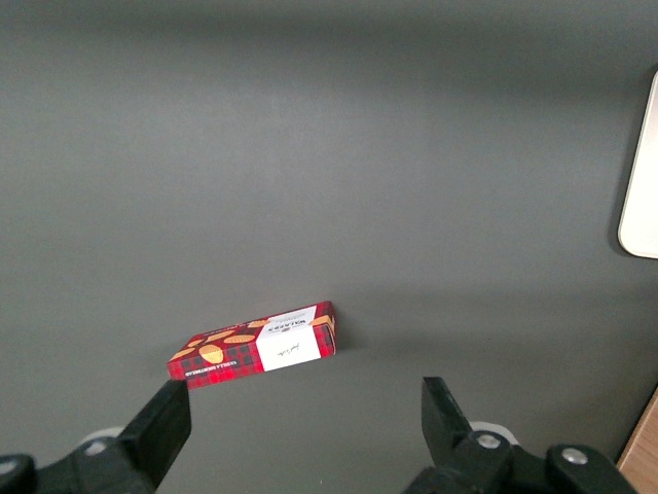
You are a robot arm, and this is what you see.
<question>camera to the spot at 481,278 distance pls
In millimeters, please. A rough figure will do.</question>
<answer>In camera coordinates, the spot at 481,278 has a depth of 554 mm.</answer>
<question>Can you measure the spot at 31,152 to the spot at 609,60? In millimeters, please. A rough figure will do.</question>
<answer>A straight line from the spot at 31,152 to the spot at 609,60 would be 765 mm long.</answer>
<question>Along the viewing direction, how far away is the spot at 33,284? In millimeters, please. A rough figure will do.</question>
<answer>The distance between the camera and the spot at 33,284 comes out to 567 mm.</answer>
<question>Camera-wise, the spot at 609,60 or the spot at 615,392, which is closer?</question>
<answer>When the spot at 609,60 and the spot at 615,392 are compared by distance to the camera, the closer is the spot at 609,60.</answer>
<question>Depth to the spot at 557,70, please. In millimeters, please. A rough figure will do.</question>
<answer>The camera sees the spot at 557,70 at a depth of 503 mm.</answer>
